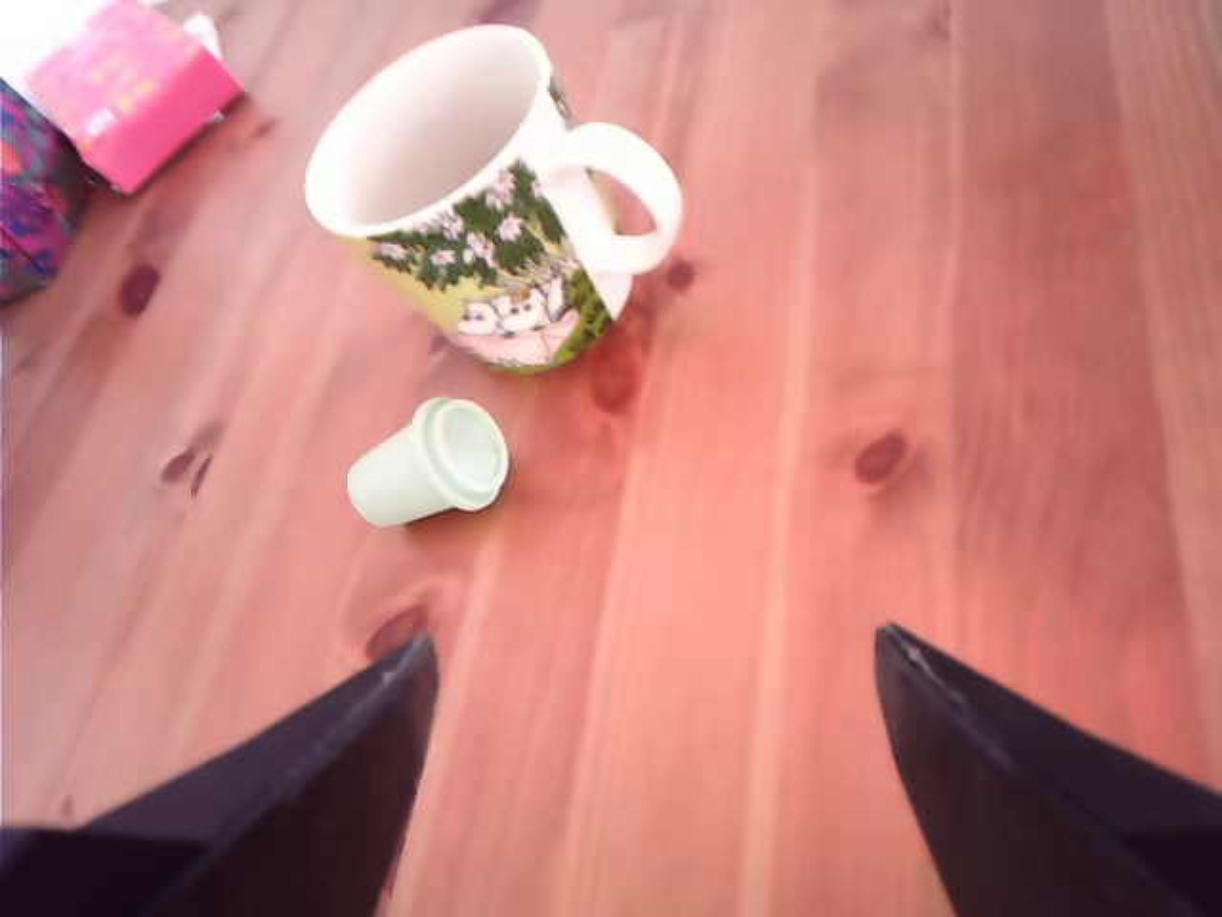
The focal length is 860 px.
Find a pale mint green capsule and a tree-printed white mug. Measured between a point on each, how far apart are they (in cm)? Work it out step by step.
Pale mint green capsule: at (426, 463), depth ≈ 25.6 cm
Tree-printed white mug: at (478, 193), depth ≈ 23.0 cm
Difference in the image plane ≈ 7.4 cm
Depth difference = 25.6 - 23.0 = 2.6 cm
Straight-line distance = √(difference in the image plane² + depth difference²) = √(7.4² + 2.6²) = 7.8 cm
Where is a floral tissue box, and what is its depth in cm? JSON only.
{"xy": [29, 193], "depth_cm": 47.2}
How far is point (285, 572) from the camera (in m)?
0.299
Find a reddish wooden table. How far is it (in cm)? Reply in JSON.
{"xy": [993, 287], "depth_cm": 24.2}
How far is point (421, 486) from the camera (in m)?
0.259
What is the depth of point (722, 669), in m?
0.220
